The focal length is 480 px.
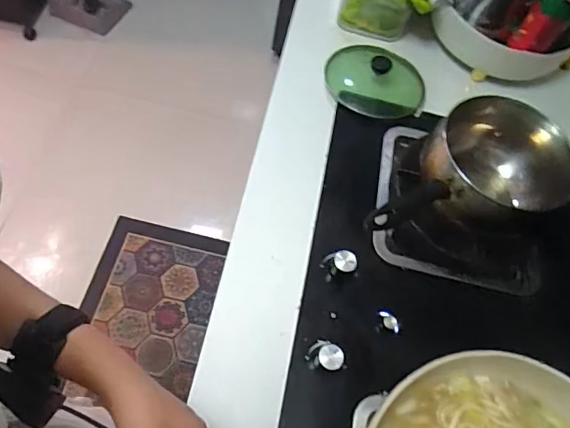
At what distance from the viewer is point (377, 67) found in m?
0.87

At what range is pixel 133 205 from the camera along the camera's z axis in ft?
7.18

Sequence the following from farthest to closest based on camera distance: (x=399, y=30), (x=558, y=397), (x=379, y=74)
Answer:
(x=399, y=30) → (x=379, y=74) → (x=558, y=397)

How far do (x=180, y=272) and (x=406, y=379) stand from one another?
1063 millimetres

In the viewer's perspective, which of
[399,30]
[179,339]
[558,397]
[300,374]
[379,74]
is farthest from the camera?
[179,339]

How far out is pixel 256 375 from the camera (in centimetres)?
58.7

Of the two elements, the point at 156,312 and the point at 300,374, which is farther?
the point at 156,312

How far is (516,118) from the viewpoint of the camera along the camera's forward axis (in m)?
0.69

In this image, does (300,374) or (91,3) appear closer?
(300,374)

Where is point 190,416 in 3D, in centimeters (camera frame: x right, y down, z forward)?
(-8.1, 17.3, 40.9)

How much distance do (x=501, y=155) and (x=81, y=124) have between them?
5.781 ft

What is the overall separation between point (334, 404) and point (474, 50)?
73.1cm

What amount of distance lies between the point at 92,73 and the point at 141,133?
0.29m

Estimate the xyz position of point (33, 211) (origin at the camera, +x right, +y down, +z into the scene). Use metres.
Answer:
(-1.142, -0.009, 2.168)

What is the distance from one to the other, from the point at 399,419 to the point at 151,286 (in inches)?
40.72

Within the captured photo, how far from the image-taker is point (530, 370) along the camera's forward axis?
1.646ft

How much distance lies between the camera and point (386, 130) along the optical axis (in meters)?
0.83

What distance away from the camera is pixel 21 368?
1.293ft

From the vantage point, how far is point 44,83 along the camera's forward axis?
187.5 cm

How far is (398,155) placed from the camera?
0.82 meters

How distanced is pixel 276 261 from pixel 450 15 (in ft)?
2.00

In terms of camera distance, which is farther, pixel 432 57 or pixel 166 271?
pixel 166 271

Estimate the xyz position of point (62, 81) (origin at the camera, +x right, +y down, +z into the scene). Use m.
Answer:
(-0.880, -0.525, 1.886)
